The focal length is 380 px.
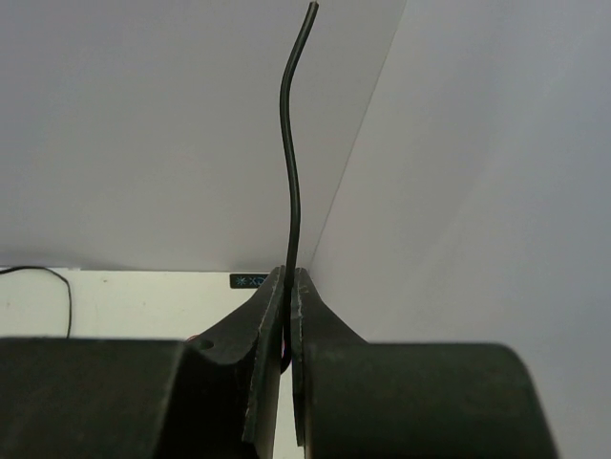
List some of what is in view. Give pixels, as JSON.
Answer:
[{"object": "black wire", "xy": [289, 172]}]

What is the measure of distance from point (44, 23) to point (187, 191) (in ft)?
0.832

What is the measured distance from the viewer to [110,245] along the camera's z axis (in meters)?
0.615

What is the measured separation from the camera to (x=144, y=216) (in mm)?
583

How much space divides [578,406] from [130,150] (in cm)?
53.1

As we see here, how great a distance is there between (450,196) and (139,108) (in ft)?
1.239

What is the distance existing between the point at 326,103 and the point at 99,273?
0.473 metres

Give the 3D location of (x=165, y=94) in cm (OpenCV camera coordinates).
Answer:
(-17.1, -17.1, 45.2)

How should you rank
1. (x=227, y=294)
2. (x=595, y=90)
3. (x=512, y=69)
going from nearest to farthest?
1. (x=595, y=90)
2. (x=512, y=69)
3. (x=227, y=294)

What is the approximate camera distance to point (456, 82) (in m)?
0.336

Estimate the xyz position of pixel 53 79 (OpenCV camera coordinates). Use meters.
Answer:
(-0.286, -0.176, 0.419)

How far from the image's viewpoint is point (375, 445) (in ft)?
0.098

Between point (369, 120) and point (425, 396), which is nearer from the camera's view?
point (425, 396)

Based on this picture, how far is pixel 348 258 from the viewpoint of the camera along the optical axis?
557mm

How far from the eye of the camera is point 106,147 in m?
0.490

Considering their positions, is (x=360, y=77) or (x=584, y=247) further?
(x=360, y=77)

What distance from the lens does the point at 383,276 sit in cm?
45.2

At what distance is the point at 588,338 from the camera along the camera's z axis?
0.704 feet
